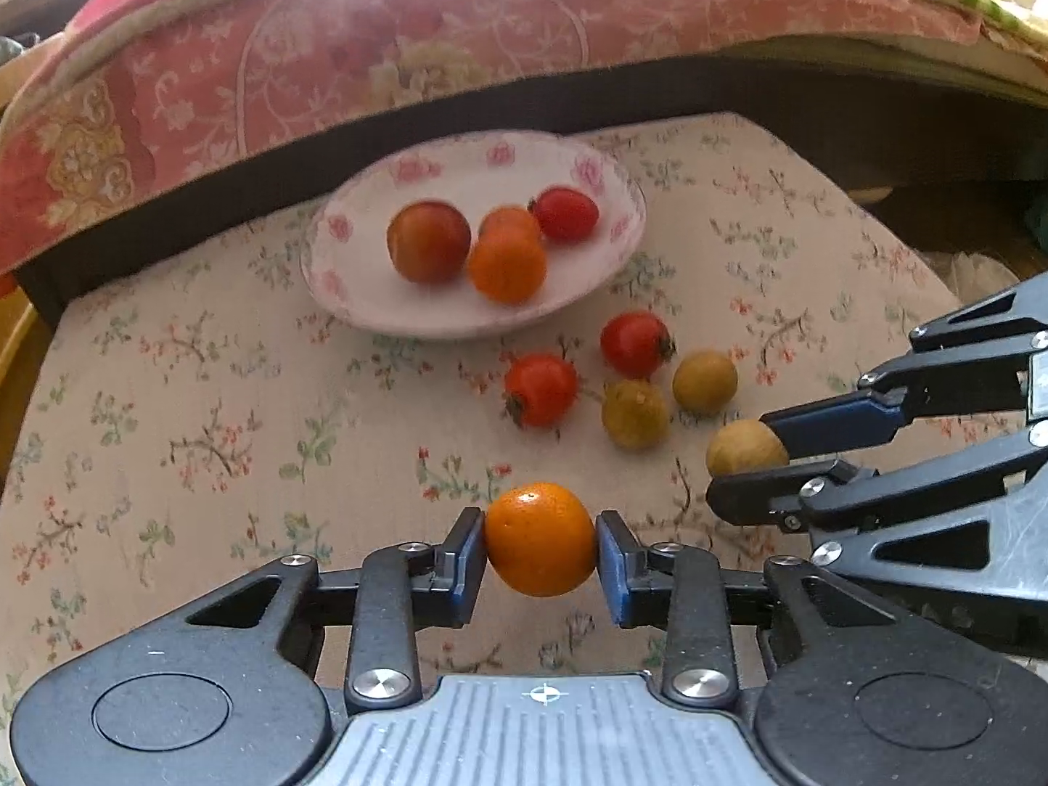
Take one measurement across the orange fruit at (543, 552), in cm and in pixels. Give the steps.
Physical size ≈ 3.0 cm
Edge pixels: (529, 485), (552, 596)
Size in pixels = √((552 − 529)² + (596 − 485)²) = 113 px
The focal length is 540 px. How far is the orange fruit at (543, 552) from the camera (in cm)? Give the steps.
Distance = focal length × physical size ÷ size in pixels = 540 × 3.0 ÷ 113 = 14.3 cm
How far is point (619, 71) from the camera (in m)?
0.346
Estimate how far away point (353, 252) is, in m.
0.280
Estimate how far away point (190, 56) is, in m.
0.254
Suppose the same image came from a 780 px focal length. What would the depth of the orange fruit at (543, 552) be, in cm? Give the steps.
Distance = focal length × physical size ÷ size in pixels = 780 × 3.0 ÷ 113 = 20.7 cm
